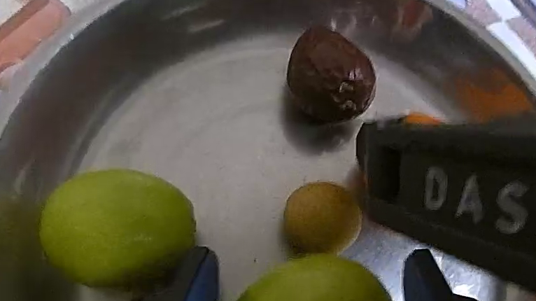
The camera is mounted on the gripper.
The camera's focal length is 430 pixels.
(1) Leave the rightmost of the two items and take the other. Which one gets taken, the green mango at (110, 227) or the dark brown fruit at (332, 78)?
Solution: the green mango
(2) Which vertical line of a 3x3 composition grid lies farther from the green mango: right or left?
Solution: right
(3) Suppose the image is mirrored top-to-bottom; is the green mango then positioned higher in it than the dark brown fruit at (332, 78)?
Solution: yes
